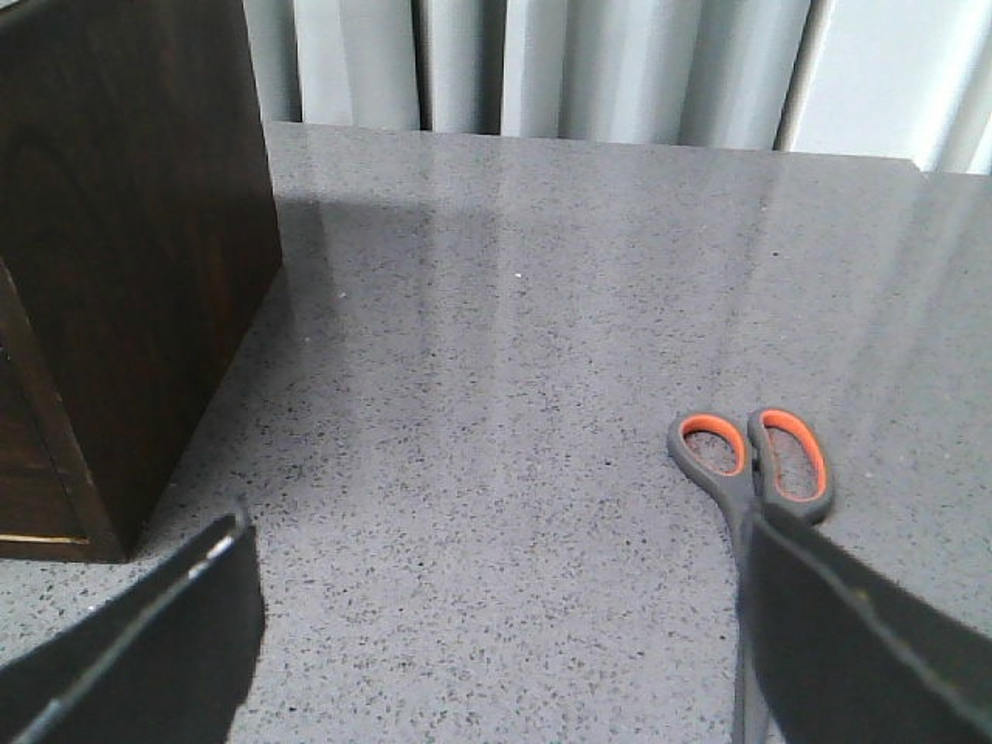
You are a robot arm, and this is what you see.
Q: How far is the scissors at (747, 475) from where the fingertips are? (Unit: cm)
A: 27.4 cm.
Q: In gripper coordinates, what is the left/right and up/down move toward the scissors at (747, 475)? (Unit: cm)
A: 12.0 cm to the right, 11.0 cm down.
